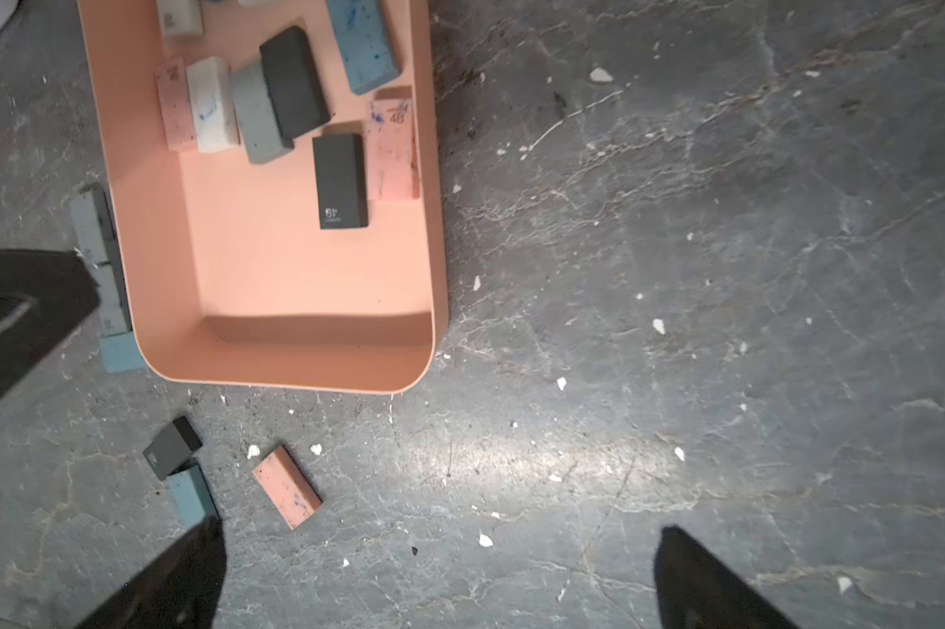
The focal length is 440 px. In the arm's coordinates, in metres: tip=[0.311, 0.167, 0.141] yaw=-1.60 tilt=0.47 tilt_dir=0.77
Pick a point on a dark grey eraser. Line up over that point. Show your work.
Dark grey eraser: pixel (339, 148)
Spot straight below the gripper: (539, 367)
Error right in the picture ≈ -0.103 m
Error up in the picture ≈ 0.102 m
Picture right, in the arm's axes = (cos(yaw), sin(yaw)) = (cos(-1.60), sin(-1.60)) = (-0.029, -1.000)
Picture up, in the arm's axes = (-sin(yaw), cos(yaw)) = (1.000, -0.029)
Move = error right · picture right + error up · picture up = -0.103 · (-0.029, -1.000) + 0.102 · (1.000, -0.029) = (0.105, 0.100) m
Target = tip + move = (0.311, 0.167) + (0.105, 0.100) = (0.416, 0.267) m
Distance to move = √(0.105² + 0.100²) = 0.145 m
Already lined up (within 0.02 m)? 0.145 ≥ 0.02, so no
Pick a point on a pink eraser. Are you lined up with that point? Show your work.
Pink eraser: pixel (170, 78)
Spot straight below the gripper: (539, 367)
Error right in the picture ≈ -0.216 m
Error up in the picture ≈ 0.145 m
Picture right, in the arm's axes = (cos(yaw), sin(yaw)) = (cos(-1.60), sin(-1.60)) = (-0.029, -1.000)
Picture up, in the arm's axes = (-sin(yaw), cos(yaw)) = (1.000, -0.029)
Move = error right · picture right + error up · picture up = -0.216 · (-0.029, -1.000) + 0.145 · (1.000, -0.029) = (0.151, 0.212) m
Target = tip + move = (0.311, 0.167) + (0.151, 0.212) = (0.462, 0.379) m
Distance to move = √(0.151² + 0.212²) = 0.260 m
Lined up (within 0.02 m)? 0.260 ≥ 0.02, so no
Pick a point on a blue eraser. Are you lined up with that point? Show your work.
Blue eraser: pixel (357, 15)
Spot straight below the gripper: (539, 367)
Error right in the picture ≈ -0.091 m
Error up in the picture ≈ 0.158 m
Picture right, in the arm's axes = (cos(yaw), sin(yaw)) = (cos(-1.60), sin(-1.60)) = (-0.029, -1.000)
Picture up, in the arm's axes = (-sin(yaw), cos(yaw)) = (1.000, -0.029)
Move = error right · picture right + error up · picture up = -0.091 · (-0.029, -1.000) + 0.158 · (1.000, -0.029) = (0.161, 0.086) m
Target = tip + move = (0.311, 0.167) + (0.161, 0.086) = (0.472, 0.253) m
Distance to move = √(0.161² + 0.086²) = 0.183 m
Lined up (within 0.02 m)? 0.183 ≥ 0.02, so no
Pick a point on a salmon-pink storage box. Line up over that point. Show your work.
Salmon-pink storage box: pixel (266, 300)
Spot straight below the gripper: (539, 367)
Error right in the picture ≈ -0.167 m
Error up in the picture ≈ 0.022 m
Picture right, in the arm's axes = (cos(yaw), sin(yaw)) = (cos(-1.60), sin(-1.60)) = (-0.029, -1.000)
Picture up, in the arm's axes = (-sin(yaw), cos(yaw)) = (1.000, -0.029)
Move = error right · picture right + error up · picture up = -0.167 · (-0.029, -1.000) + 0.022 · (1.000, -0.029) = (0.027, 0.166) m
Target = tip + move = (0.311, 0.167) + (0.027, 0.166) = (0.338, 0.333) m
Distance to move = √(0.027² + 0.166²) = 0.168 m
Already lined up (within 0.02 m)? 0.168 ≥ 0.02, so no
